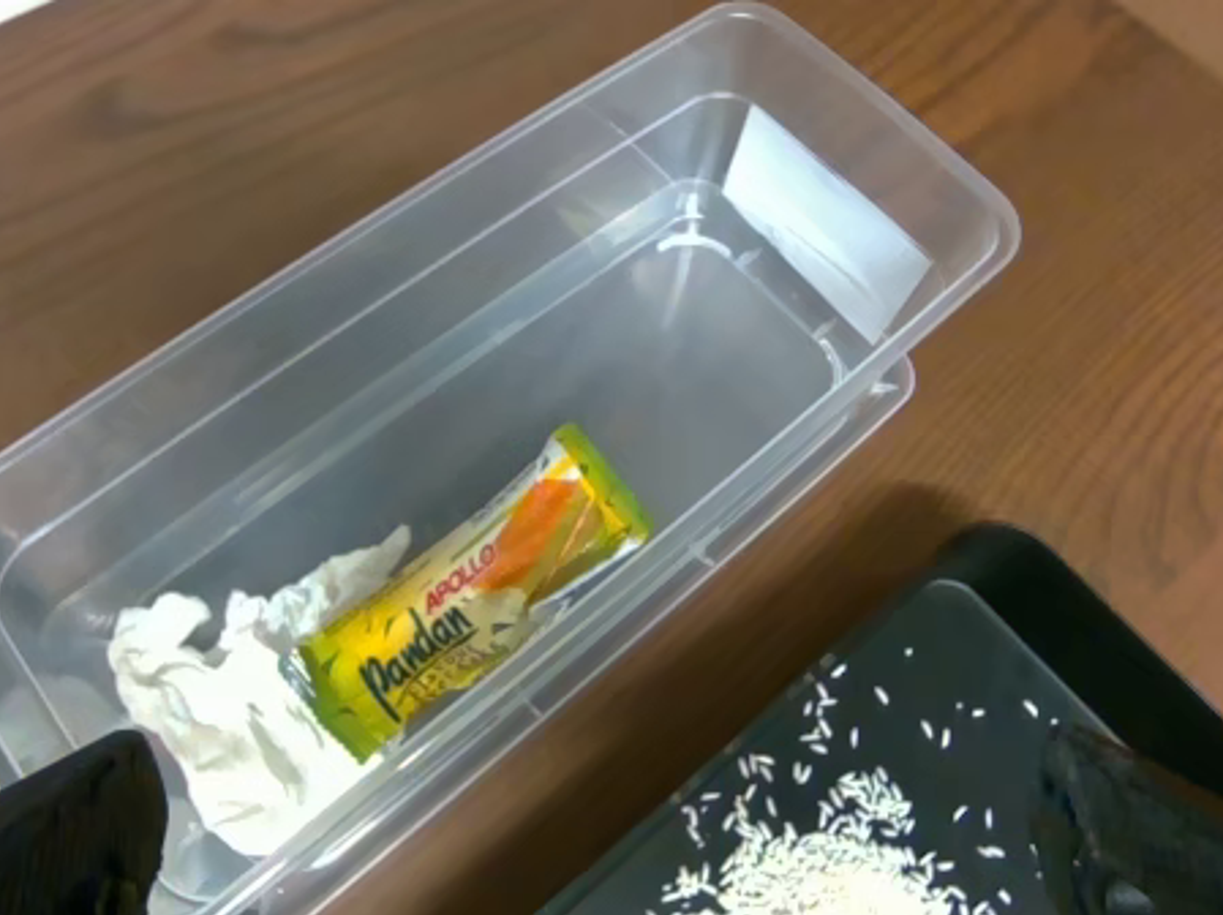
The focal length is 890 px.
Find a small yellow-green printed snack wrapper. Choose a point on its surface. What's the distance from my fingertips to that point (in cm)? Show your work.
Where the fingertips would meet: pixel (578, 811), depth ~ 9.5 cm
Small yellow-green printed snack wrapper: pixel (434, 630), depth ~ 30.0 cm
Ahead = object depth - fingertip depth = 30.0 - 9.5 = 20.5 cm
Right of the fingertips ~ -4.9 cm
Down from the fingertips ~ 1.4 cm
Total distance = sqrt(ahead**2 + right**2 + down**2) = sqrt(20.5**2 + (-4.9)**2 + 1.4**2) = 21.1 cm
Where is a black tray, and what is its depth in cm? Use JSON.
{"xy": [1003, 657], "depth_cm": 32.3}
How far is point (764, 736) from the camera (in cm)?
30.8
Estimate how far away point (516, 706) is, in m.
0.299
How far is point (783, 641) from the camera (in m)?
0.327
